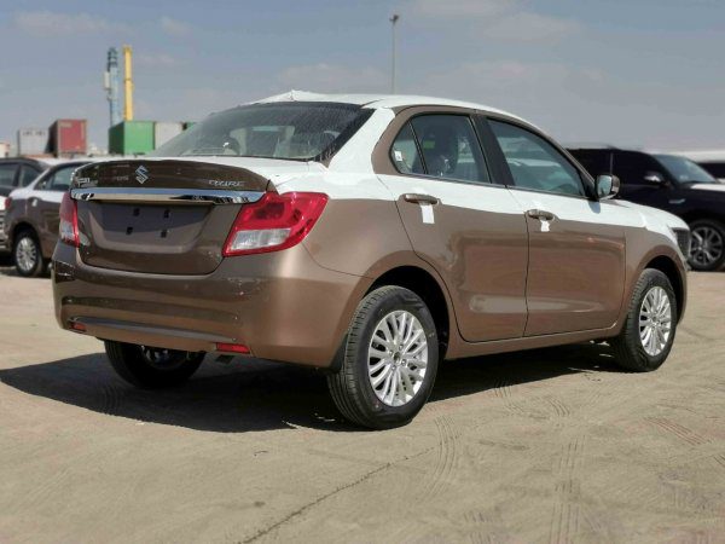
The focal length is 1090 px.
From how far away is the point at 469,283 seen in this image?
5.73 meters

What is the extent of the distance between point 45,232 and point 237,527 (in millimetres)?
10831

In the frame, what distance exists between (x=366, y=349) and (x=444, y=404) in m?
1.12

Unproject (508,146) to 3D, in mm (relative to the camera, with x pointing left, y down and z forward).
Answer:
(-857, -736, 6406)

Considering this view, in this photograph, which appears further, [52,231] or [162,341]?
[52,231]

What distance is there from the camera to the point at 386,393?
528cm

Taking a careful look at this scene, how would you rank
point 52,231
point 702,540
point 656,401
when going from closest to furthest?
point 702,540, point 656,401, point 52,231

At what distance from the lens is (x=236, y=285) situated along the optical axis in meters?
4.88

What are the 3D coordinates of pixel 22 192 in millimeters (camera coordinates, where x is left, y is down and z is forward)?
(4493, -1045, 14383)

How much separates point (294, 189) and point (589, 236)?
247 centimetres

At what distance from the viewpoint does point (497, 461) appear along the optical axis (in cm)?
477

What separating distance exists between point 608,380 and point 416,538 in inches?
140

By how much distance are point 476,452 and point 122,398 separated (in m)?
2.22

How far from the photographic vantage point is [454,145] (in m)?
6.02

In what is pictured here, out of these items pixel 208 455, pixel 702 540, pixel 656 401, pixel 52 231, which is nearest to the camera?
pixel 702 540

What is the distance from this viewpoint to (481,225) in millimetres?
5816

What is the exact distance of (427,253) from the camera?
5430 millimetres

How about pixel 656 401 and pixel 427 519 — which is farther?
pixel 656 401

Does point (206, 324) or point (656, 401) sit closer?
point (206, 324)

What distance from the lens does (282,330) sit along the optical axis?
4859 millimetres

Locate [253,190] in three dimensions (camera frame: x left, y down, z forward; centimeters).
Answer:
(49, -37, 488)

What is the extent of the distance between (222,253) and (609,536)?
2.13 meters

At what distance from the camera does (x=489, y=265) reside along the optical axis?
5.87 meters
